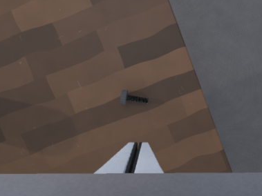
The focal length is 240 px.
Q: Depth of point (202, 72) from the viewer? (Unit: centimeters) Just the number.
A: 110.3
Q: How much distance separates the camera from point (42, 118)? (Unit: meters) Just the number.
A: 0.441
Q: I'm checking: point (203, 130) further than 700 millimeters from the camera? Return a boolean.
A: False
